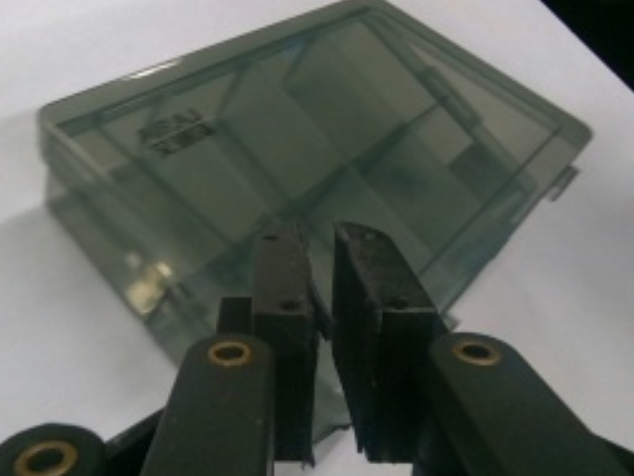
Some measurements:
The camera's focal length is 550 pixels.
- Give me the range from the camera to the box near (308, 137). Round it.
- 24cm.
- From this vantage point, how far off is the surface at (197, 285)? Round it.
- 17cm.
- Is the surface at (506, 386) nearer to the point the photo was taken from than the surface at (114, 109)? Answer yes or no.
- Yes.
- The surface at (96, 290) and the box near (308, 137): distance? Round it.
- 11cm.
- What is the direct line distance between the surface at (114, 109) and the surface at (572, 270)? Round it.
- 28cm.
